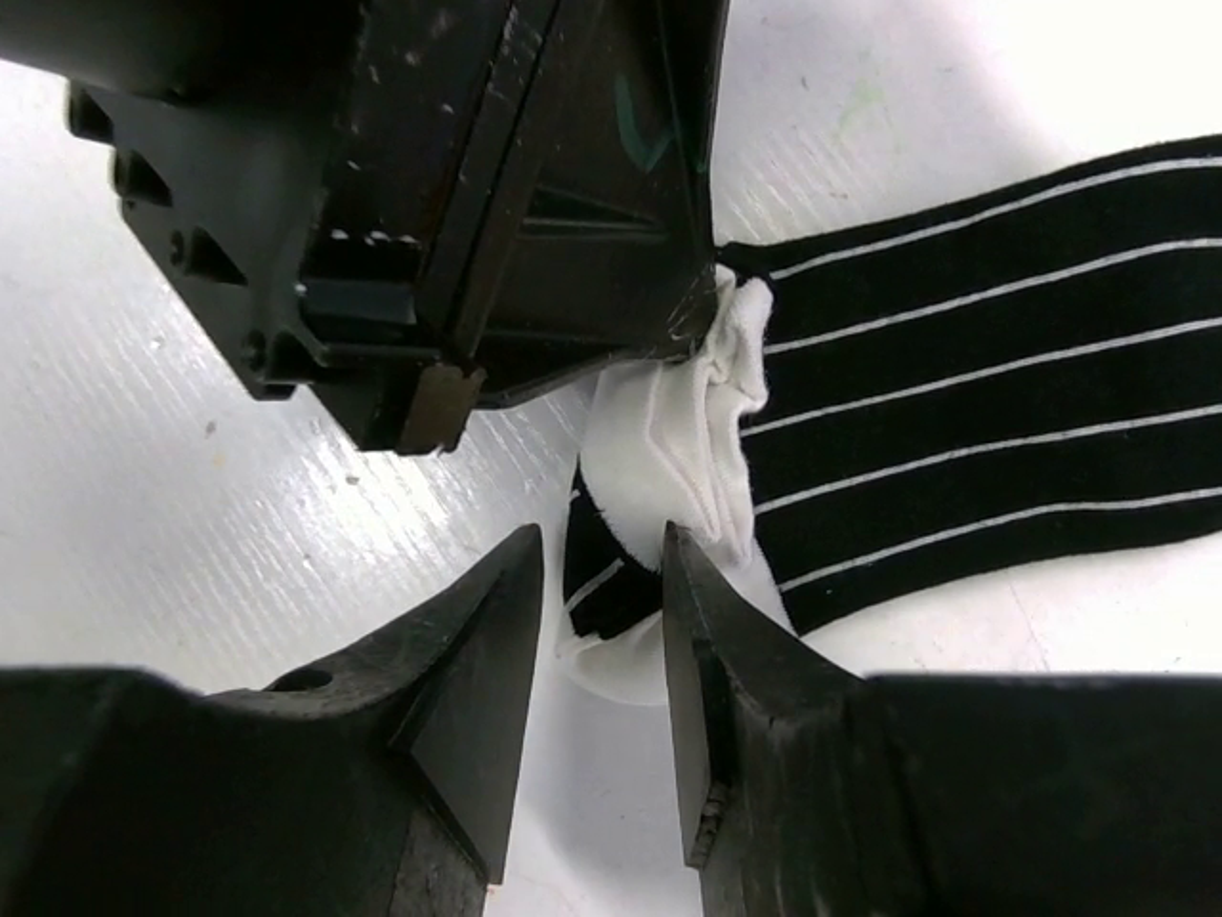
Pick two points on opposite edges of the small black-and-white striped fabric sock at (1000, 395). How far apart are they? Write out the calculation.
Physical size ≈ 7.9 cm
Edges: (956, 205), (1039, 558)
Size in the image = √((1039 − 956)² + (558 − 205)²) = 363 px
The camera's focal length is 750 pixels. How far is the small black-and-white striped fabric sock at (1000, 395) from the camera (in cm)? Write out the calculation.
Depth = focal length × physical size / size in the image = 750 × 7.9 / 363 = 16.3 cm
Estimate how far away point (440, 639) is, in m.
0.089
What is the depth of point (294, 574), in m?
0.166
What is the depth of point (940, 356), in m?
0.161
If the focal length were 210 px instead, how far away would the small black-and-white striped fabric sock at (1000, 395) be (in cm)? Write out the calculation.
Depth = focal length × physical size / size in the image = 210 × 7.9 / 363 = 4.6 cm
